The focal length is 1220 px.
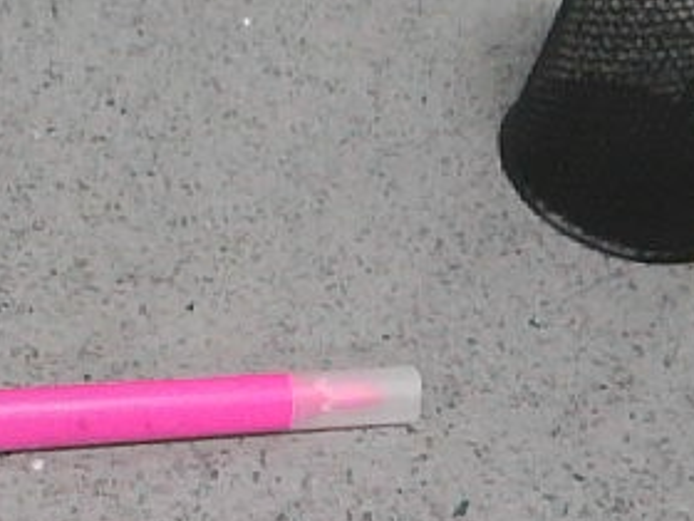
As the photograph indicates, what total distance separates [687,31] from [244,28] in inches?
5.95

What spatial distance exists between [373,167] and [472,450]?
0.103m

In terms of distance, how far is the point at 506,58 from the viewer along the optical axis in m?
0.433

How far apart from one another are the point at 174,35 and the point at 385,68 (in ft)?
0.234

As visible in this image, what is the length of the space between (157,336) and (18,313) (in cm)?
3.8

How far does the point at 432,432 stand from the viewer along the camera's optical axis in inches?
12.81

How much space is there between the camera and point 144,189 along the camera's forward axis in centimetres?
35.8

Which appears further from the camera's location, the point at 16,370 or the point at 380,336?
the point at 380,336

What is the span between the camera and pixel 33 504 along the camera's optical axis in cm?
28.5

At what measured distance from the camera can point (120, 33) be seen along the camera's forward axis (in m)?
0.400

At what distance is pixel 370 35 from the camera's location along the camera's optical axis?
0.426 m

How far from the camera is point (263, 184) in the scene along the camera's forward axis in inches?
14.59

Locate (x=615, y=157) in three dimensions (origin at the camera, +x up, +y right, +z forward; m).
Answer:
(0.029, 0.076, 0.365)

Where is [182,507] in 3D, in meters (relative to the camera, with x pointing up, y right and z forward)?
(-0.060, -0.040, 0.294)

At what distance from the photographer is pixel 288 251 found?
355 millimetres

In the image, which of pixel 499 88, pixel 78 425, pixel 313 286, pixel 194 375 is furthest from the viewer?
pixel 499 88

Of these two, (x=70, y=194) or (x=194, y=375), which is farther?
(x=70, y=194)

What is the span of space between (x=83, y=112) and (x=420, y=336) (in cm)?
12.5

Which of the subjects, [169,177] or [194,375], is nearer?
[194,375]

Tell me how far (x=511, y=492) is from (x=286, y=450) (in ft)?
0.194

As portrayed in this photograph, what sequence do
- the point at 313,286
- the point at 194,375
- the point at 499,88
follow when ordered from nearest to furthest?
1. the point at 194,375
2. the point at 313,286
3. the point at 499,88

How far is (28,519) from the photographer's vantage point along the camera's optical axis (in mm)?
282

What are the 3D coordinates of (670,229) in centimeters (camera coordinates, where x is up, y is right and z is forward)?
(0.9, 9.5, 37.9)
